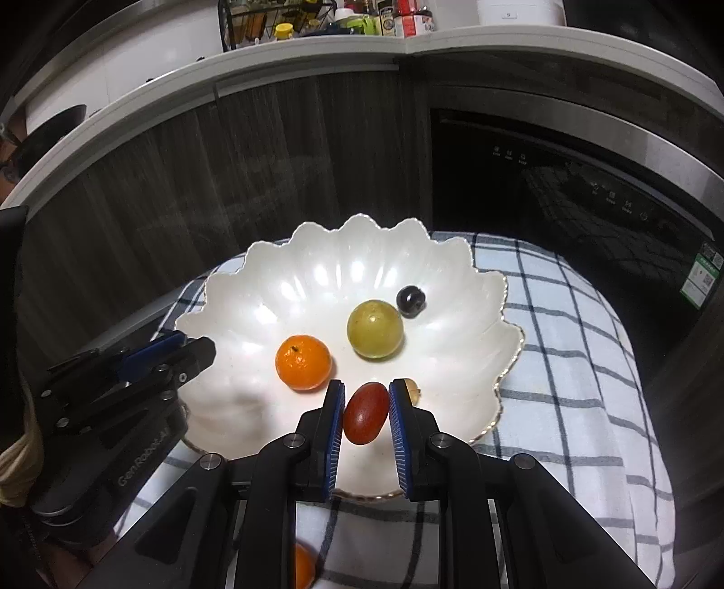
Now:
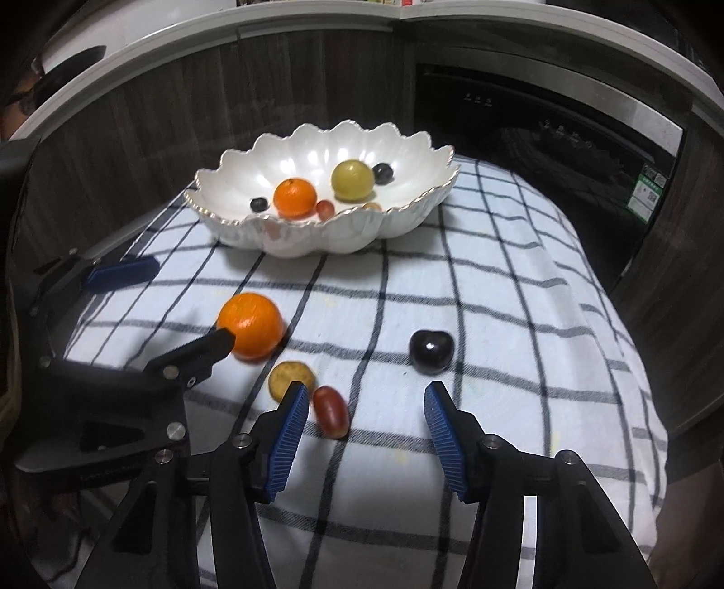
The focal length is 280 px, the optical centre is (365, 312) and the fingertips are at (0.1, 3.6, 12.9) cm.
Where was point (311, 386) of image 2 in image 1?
out of view
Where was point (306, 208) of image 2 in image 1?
[317, 381]
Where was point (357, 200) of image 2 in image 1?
[384, 358]
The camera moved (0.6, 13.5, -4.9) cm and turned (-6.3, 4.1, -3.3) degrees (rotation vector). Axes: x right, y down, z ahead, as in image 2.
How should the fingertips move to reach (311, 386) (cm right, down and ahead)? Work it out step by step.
In image 1: out of view, so can't triangulate
Estimated depth ≈ 15.1 cm
Right of the camera = (x - centre x) · depth / focal length = (311 - 365) · 15.1 / 280 = -2.9 cm
Down from the camera = (y - centre y) · depth / focal length = (386 - 312) · 15.1 / 280 = 4.0 cm
Offset = (right, down, depth) - fingertips = (-2.9, 4.0, 15.1) - (0.1, 3.6, 12.9) = (-3.0, 0.4, 2.2) cm
Is that point where the fingertips would close? no
